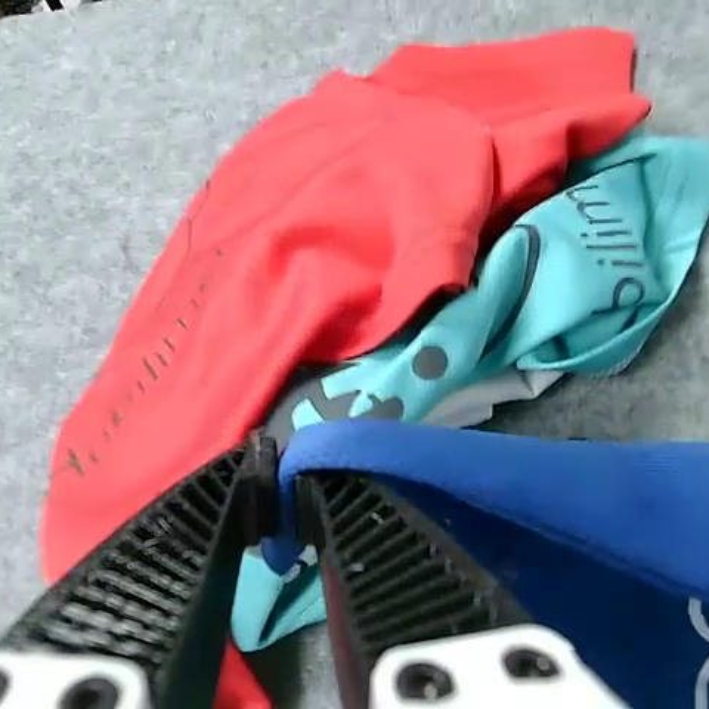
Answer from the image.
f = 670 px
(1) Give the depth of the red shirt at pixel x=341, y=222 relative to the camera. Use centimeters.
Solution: 19 centimeters
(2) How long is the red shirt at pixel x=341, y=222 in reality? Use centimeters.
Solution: 24 centimeters
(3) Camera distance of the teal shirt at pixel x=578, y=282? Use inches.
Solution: 7 inches
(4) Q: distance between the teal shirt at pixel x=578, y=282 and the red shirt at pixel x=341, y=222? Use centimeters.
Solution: 7 centimeters
